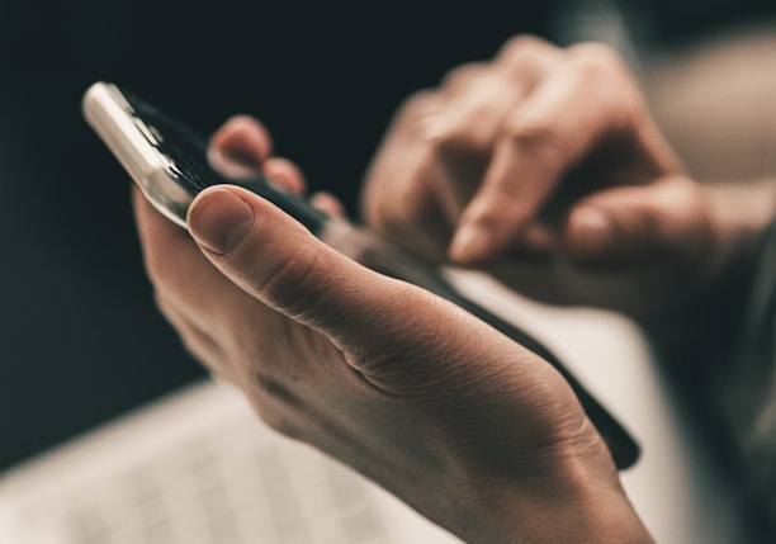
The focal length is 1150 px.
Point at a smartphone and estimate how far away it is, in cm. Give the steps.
Pixel: (193, 173)
Opposite edges: (83, 100), (638, 446)
Size in the image = √((638 − 83)² + (446 − 100)²) = 654 px
True size ≈ 13.0 cm
Depth = focal length × true size ÷ size in the image = 1150 × 13.0 ÷ 654 = 22.9 cm
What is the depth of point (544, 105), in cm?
32.2
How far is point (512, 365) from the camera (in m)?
0.213
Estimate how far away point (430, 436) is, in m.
0.216
